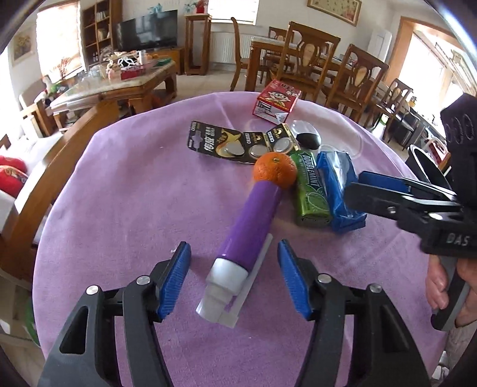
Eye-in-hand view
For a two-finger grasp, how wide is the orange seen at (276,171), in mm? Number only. 36
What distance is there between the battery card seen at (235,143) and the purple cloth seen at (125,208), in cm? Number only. 12.8
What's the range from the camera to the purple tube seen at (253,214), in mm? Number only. 123
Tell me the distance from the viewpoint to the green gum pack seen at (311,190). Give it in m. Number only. 0.139
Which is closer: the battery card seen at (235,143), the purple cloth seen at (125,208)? purple cloth
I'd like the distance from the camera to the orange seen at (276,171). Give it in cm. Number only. 13.9
